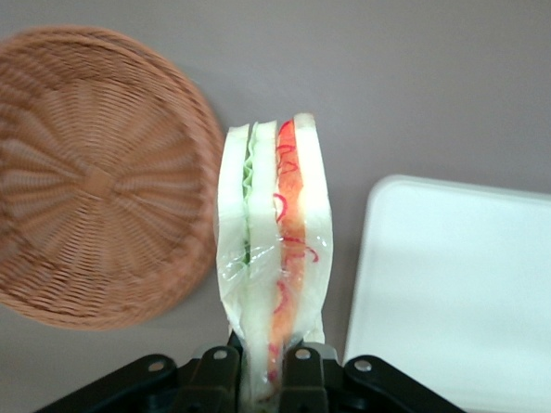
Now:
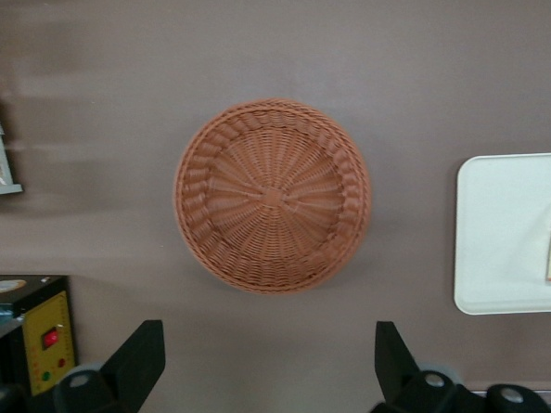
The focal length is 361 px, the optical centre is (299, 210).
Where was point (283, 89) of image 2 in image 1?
[141, 30]
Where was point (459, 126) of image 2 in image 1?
[382, 132]
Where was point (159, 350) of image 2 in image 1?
on the gripper
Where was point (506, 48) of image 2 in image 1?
[458, 38]
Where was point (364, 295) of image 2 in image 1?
hidden
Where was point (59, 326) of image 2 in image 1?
out of view
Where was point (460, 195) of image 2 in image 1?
[370, 227]
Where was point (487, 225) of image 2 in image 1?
[401, 276]
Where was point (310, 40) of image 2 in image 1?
out of view
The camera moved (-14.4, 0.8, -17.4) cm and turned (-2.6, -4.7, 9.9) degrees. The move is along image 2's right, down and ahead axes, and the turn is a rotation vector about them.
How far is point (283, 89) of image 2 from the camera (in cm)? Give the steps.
Match in image 1: (141, 30)
Lens distortion: small
With the camera's turn undone = (141, 30) rotated by (2.6, 4.7, -9.9) degrees = (143, 43)
Disparity in x = 143 − 283 = -140 px
Pixels from centre = 143 − 299 = -156 px
Depth = (focal length × move right − pixels from centre × move ahead) / disparity = (361 × (-14.4) − (-156) × (-17.4)) / (-140) = (-5198.4 − 2714.4) / (-140) = -7912.8 / (-140) = 56.5 cm
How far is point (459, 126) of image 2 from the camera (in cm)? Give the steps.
Match in image 1: (382, 132)
Lens distortion: small
With the camera's turn undone = (382, 132) rotated by (2.6, 4.7, -9.9) degrees = (398, 97)
Disparity in x = 398 − 459 = -61 px
Pixels from centre = 398 − 299 = 99 px
Depth = (focal length × move right − pixels from centre × move ahead) / disparity = (361 × (-14.4) − 99 × (-17.4)) / (-61) = (-5198.4 − (-1722.6)) / (-61) = -3475.8 / (-61) = 57.0 cm
